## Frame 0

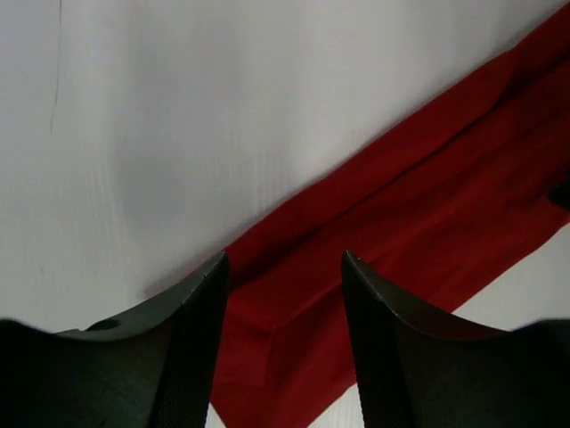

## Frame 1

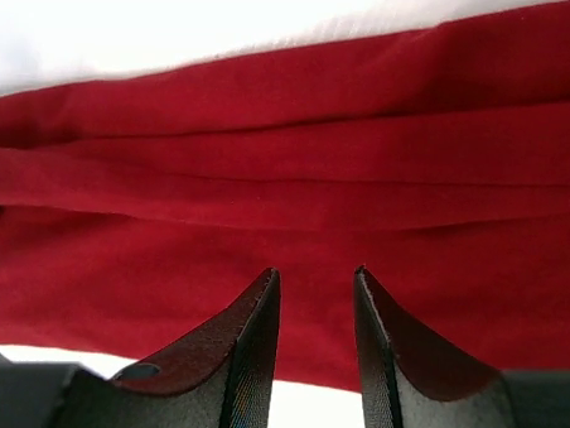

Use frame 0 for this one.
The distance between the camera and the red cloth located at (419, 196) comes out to 23.0 cm.
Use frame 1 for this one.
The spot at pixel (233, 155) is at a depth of 20.8 cm.
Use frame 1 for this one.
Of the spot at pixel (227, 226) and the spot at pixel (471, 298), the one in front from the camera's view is the spot at pixel (471, 298).
